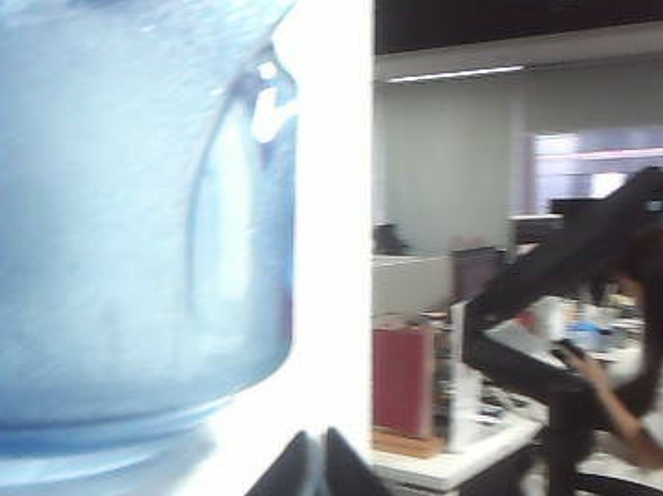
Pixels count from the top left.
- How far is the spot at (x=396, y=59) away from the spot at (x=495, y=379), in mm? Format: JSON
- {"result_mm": 4225}
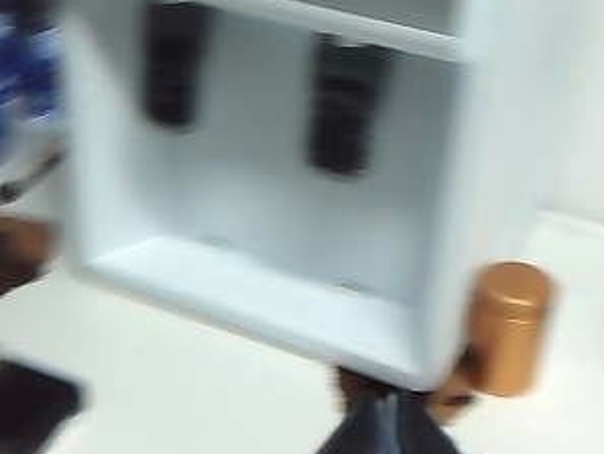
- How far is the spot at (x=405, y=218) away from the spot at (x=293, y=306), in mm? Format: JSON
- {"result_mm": 93}
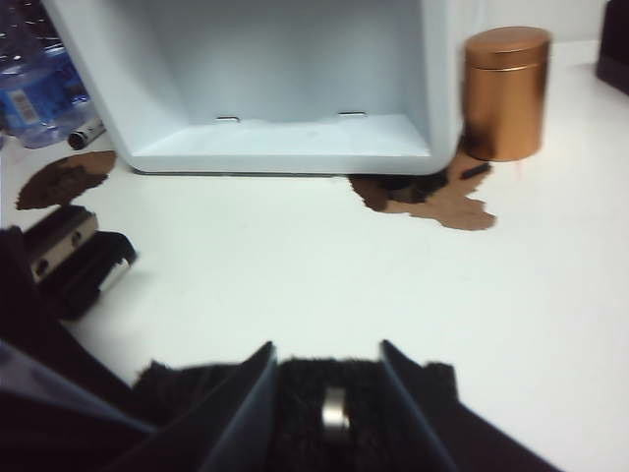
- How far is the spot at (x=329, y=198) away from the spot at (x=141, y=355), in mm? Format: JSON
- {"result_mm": 136}
